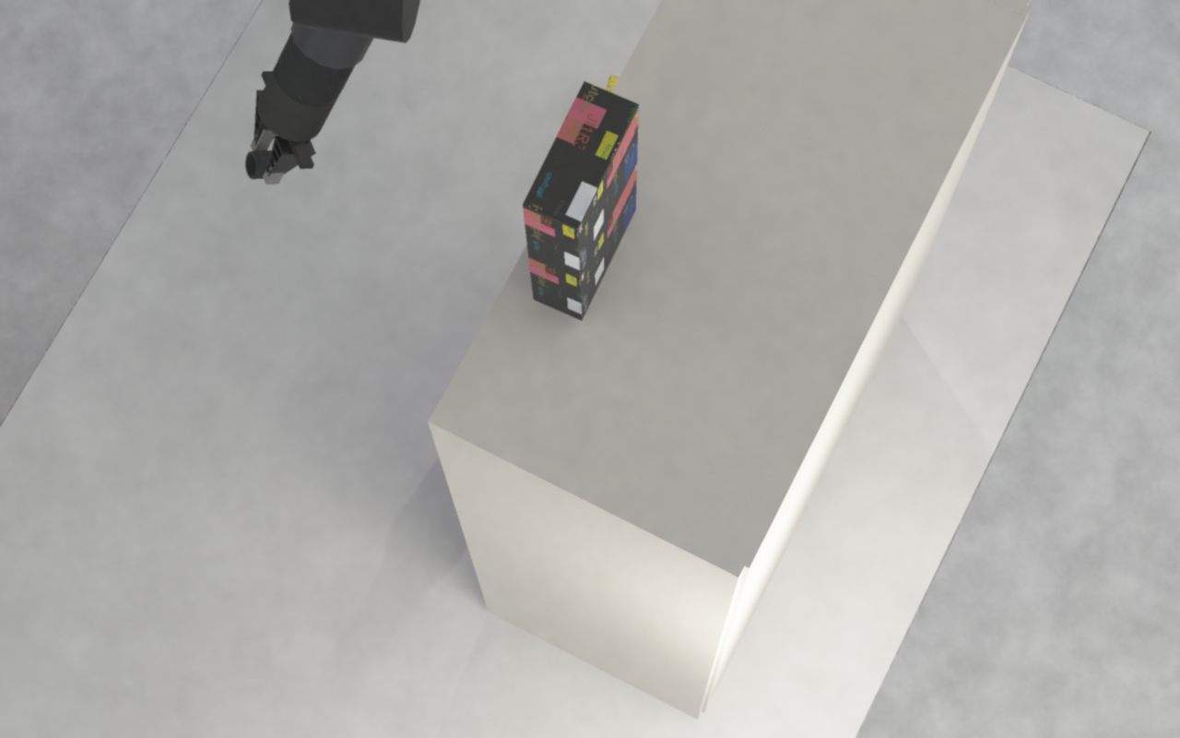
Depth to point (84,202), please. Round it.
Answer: It's 3.1 meters away.
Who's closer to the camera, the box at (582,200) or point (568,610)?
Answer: The box at (582,200) is nearer the lens.
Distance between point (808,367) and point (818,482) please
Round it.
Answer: Estimated: 0.7 meters.
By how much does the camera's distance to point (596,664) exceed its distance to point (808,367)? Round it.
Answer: The gap is 0.7 meters.
